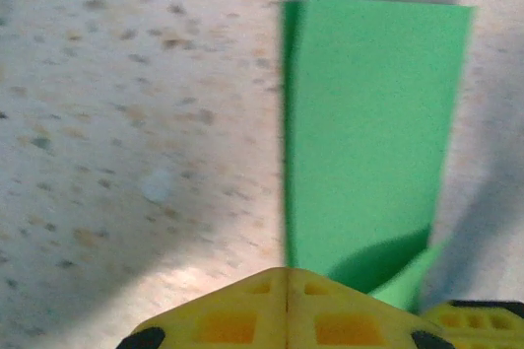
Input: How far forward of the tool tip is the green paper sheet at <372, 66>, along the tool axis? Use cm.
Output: 6.4 centimeters
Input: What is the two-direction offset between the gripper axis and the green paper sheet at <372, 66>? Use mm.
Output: 29 millimeters to the right and 38 millimeters up
